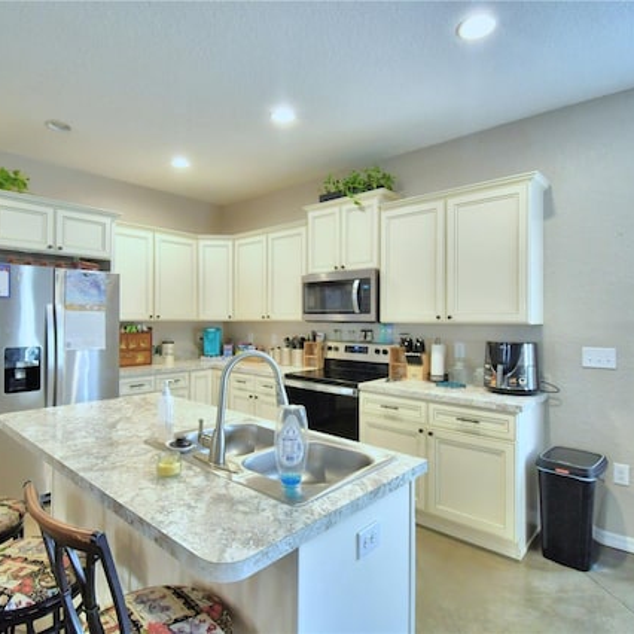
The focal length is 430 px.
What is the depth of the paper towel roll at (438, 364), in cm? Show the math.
Opposite edges: (437, 341), (437, 381)
Real size ≈ 29.3 cm
Size in the image = 381 - 341 = 40 px
Distance = focal length * real size / size in the image = 430 * 29.3 / 40 = 315.0 cm
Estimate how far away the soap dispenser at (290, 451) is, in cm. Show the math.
Opposite edges: (290, 404), (290, 497)
Real size ≈ 26.9 cm
Size in the image = 497 - 404 = 93 px
Distance = focal length * real size / size in the image = 430 * 26.9 / 93 = 124.4 cm
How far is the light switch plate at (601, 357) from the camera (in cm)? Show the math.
Opposite edges: (581, 357), (616, 359)
Real size ≈ 22.0 cm
Size in the image = sqrt((616 - 581)^2 + (359 - 357)^2) = 35 px
Distance = focal length * real size / size in the image = 430 * 22.0 / 35 = 270.3 cm
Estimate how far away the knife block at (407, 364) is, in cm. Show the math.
Opposite edges: (388, 363), (429, 363)
Real size ≈ 31.6 cm
Size in the image = 429 - 388 = 41 px
Distance = focal length * real size / size in the image = 430 * 31.6 / 41 = 331.4 cm
